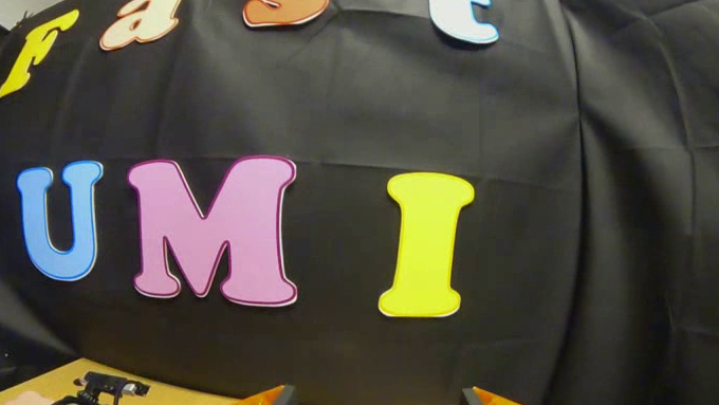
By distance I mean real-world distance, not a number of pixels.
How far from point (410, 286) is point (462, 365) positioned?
0.24 metres

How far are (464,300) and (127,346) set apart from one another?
30.72 inches

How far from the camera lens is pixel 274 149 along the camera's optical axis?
0.60m

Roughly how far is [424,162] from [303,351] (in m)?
0.47

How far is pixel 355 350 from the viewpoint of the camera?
1.948ft

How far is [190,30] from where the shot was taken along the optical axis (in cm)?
61.6

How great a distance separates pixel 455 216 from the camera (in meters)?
0.60

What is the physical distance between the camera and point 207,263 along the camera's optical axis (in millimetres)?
587

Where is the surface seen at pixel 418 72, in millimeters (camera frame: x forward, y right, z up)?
(625, 112, 298)

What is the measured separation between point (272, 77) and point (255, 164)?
0.20 meters

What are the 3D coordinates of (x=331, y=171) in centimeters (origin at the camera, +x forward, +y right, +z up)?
(60.0, -5.0, 6.3)

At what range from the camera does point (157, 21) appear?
61.6 centimetres

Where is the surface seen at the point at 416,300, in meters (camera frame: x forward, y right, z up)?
(0.594, 0.105, -0.206)

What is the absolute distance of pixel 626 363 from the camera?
17.81 inches

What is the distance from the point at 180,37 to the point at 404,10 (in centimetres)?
50.6

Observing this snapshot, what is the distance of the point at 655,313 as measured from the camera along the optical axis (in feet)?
1.42

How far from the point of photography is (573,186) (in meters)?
0.62

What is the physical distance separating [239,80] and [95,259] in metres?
0.54
